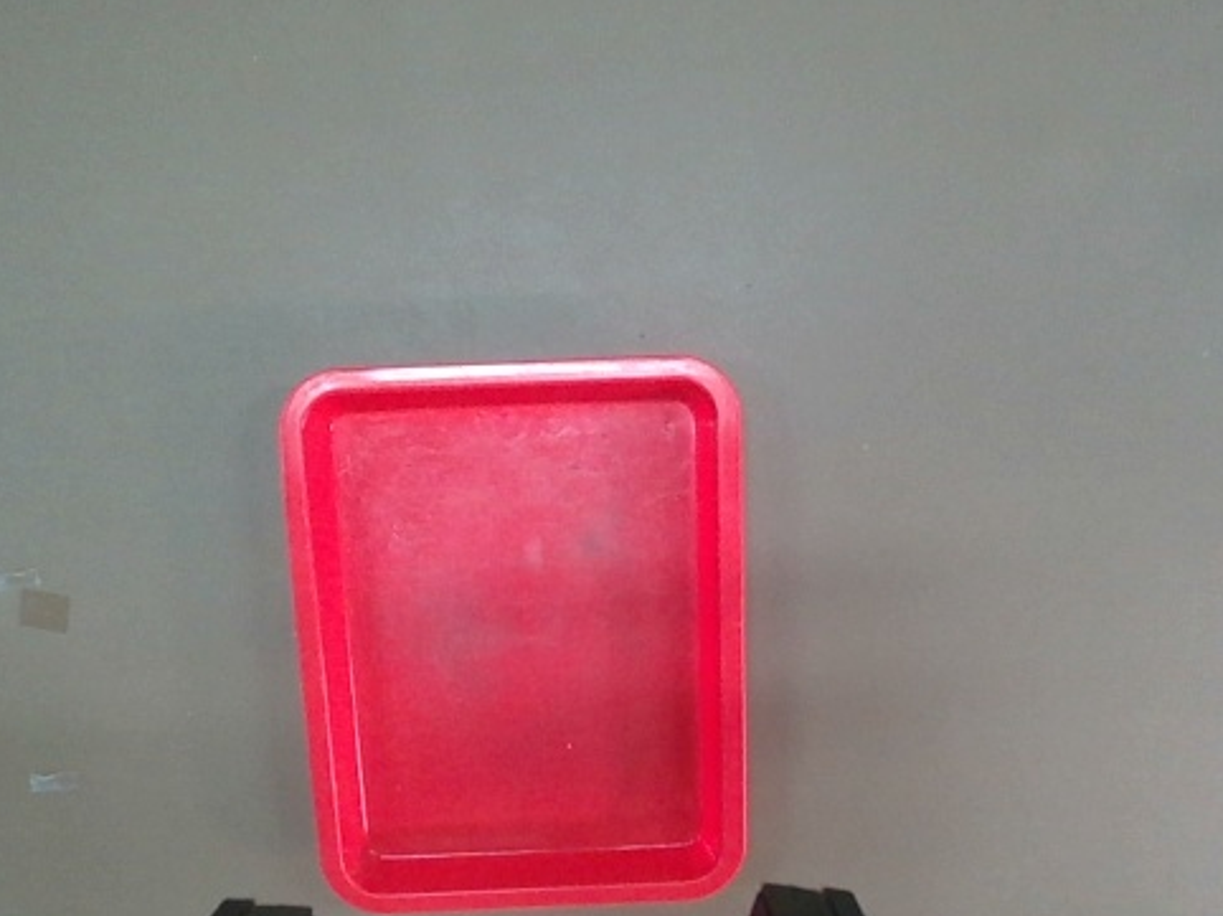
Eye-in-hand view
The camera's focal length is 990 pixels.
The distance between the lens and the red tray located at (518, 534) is 600 millimetres.
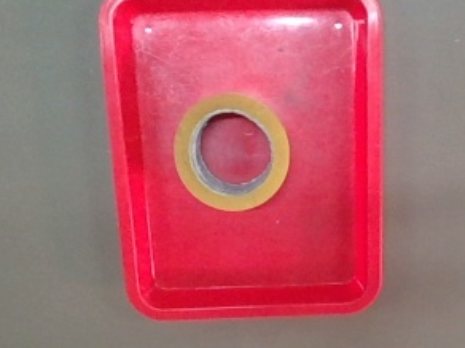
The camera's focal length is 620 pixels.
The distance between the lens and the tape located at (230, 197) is 598 millimetres.
